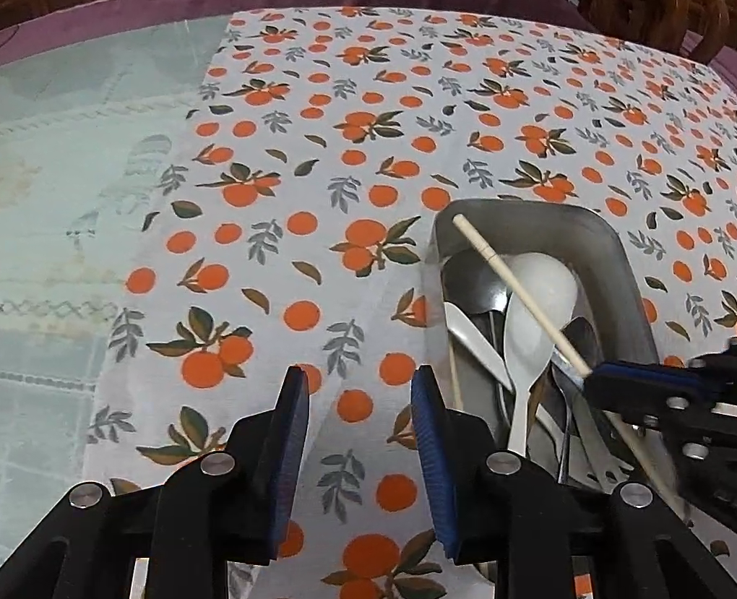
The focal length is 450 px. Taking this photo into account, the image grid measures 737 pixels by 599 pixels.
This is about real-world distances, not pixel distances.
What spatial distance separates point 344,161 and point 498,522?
0.32m

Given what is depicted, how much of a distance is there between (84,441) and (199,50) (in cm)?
45.8

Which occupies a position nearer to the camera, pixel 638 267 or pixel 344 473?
pixel 344 473

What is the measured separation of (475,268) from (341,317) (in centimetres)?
9.1

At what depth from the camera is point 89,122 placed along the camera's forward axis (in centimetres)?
38.4

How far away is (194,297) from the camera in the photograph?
0.28 metres

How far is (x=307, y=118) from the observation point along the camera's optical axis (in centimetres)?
37.8

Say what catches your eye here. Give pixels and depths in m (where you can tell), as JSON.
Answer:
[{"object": "tablecloth", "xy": [363, 125], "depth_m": 0.374}, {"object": "pale chopstick", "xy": [514, 284]}, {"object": "metal tray", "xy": [615, 255], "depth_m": 0.248}, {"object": "glass-topped table", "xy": [1, 212]}]

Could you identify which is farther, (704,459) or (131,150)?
(131,150)

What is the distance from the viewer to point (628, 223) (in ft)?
1.07

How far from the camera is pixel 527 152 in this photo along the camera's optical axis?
14.44 inches

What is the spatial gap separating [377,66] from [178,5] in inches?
29.02

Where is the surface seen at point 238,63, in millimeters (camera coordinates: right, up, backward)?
(-146, 264, -434)

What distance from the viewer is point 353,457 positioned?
0.747 feet

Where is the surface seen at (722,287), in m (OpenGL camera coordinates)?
(0.309, 0.004, -0.296)

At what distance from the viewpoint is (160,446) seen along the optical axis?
0.731ft

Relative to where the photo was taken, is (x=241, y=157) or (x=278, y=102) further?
(x=278, y=102)

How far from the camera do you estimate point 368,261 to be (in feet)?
0.97
